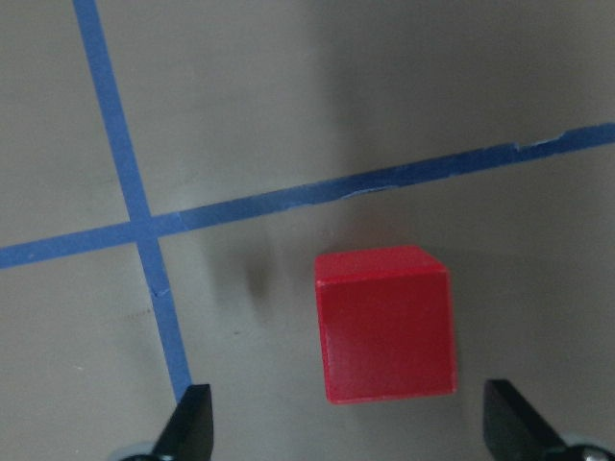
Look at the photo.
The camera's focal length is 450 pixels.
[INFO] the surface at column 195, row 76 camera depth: 19.6 cm.
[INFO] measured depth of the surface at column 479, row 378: 21.5 cm.
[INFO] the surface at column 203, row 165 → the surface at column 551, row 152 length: 15.7 cm.
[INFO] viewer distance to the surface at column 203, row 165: 20.1 cm.
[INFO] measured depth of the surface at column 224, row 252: 20.7 cm.
